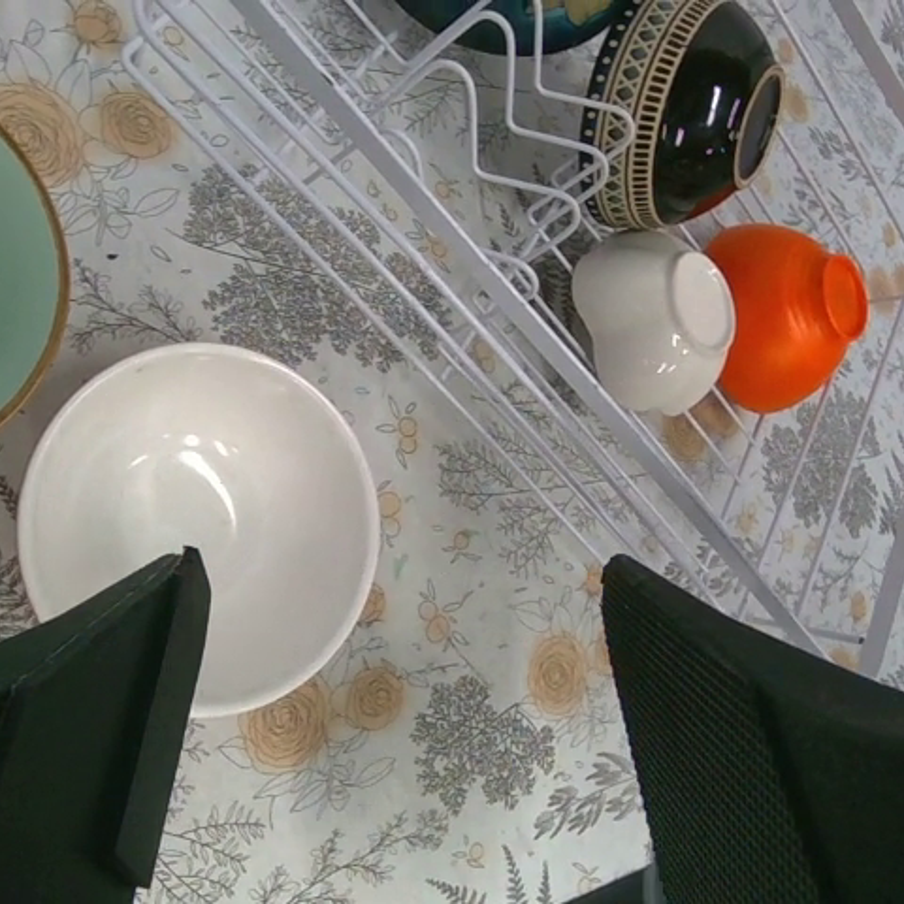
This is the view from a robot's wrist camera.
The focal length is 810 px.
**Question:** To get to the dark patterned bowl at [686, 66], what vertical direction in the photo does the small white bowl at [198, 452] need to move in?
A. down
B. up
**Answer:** B

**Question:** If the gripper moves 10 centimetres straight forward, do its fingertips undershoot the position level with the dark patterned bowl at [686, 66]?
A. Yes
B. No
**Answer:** A

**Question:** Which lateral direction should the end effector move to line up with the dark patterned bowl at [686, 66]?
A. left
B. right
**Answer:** B

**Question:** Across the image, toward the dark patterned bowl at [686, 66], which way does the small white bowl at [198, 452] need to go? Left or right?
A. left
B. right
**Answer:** B

